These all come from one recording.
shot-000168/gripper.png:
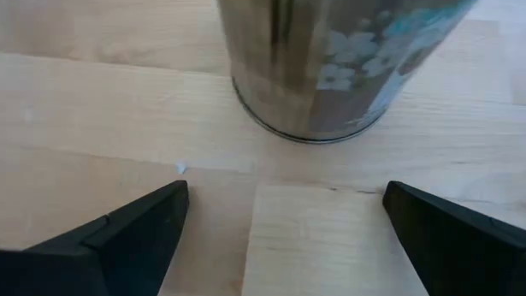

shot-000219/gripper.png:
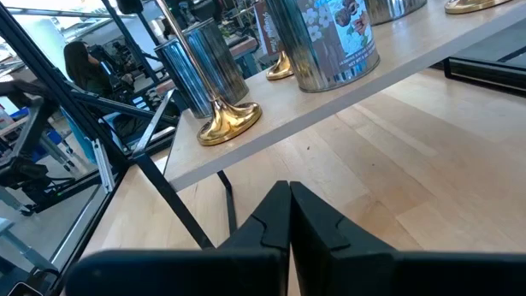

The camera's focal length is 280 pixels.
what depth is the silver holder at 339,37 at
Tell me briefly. The camera sees the silver holder at 339,37 at a depth of 21 cm.
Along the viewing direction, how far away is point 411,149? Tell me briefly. Relative to the camera, point 411,149 sits at a depth of 35 cm.
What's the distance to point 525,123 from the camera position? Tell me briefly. The z-distance from the camera to point 525,123 is 30 cm.
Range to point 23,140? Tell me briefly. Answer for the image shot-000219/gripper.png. The range from the camera to point 23,140 is 74 cm.
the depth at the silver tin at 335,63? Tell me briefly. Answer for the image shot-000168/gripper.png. The distance from the camera to the silver tin at 335,63 is 7 cm.
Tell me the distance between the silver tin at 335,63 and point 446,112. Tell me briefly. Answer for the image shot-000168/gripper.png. The distance from the silver tin at 335,63 to point 446,112 is 8 cm.
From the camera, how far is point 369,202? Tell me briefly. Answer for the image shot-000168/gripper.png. Point 369,202 has a depth from the camera of 11 cm.
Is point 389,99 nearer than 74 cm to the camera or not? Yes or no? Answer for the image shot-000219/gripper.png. Yes.
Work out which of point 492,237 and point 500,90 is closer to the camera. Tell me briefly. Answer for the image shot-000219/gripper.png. Between point 492,237 and point 500,90, the lens is nearest to point 492,237.
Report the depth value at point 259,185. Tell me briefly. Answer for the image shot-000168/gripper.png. The camera sees point 259,185 at a depth of 11 cm.
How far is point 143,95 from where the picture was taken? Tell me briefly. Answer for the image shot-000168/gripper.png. The camera sees point 143,95 at a depth of 13 cm.
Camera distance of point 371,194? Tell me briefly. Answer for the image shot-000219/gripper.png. Point 371,194 is at a depth of 32 cm.
